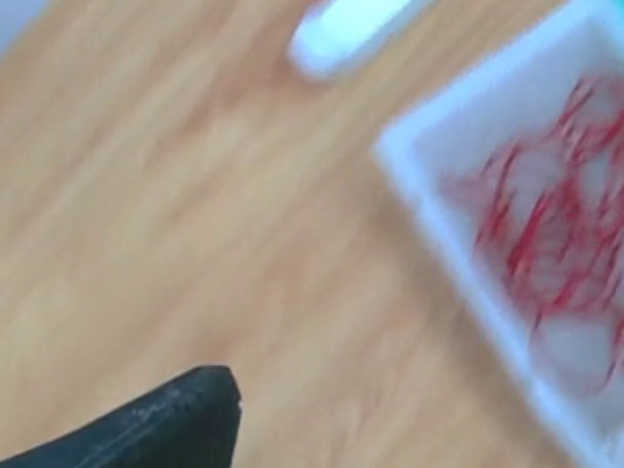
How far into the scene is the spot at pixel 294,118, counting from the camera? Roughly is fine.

about 50 centimetres

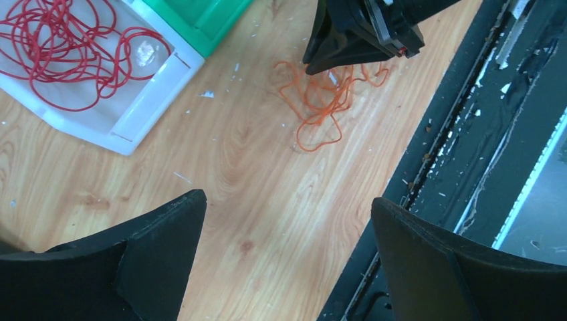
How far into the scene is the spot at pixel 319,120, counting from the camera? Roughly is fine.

about 32 centimetres

